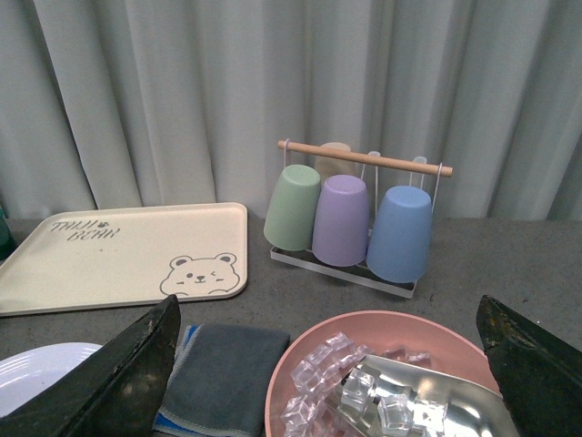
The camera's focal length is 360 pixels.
closest to lens, the plate seen at 37,373 or the spot at 225,277: the plate seen at 37,373
depth order the spot at 440,18 vs the spot at 218,402 - farther: the spot at 440,18
estimated 3D distance, the spot at 32,289 to the plate seen at 37,373: 18.2 cm
true distance the spot at 440,18 to the spot at 363,126: 19.2 cm
